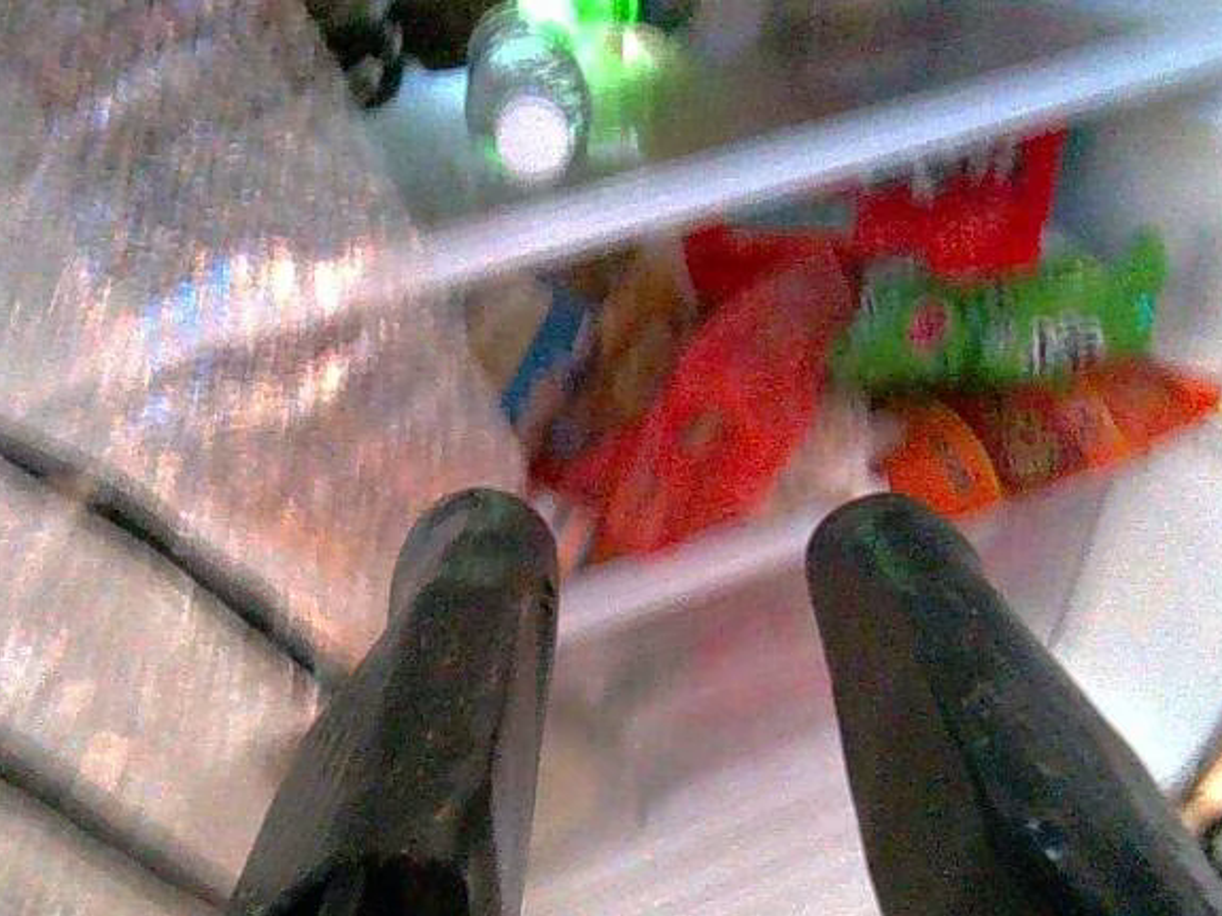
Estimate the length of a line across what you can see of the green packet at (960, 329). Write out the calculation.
Real span ≈ 18.4 cm
Opposite edges: (831, 347), (1156, 303)
Apparent span = √((1156 - 831)² + (347 - 303)²) = 328 px
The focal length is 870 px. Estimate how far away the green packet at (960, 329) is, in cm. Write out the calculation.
Depth = focal length · real span / apparent span = 870 · 18.4 / 328 = 48.8 cm
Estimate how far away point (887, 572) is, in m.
0.084
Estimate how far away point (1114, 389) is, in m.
0.497
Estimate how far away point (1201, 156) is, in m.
0.459
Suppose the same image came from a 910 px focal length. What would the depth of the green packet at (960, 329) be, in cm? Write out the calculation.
Depth = focal length · real span / apparent span = 910 · 18.4 / 328 = 51.0 cm
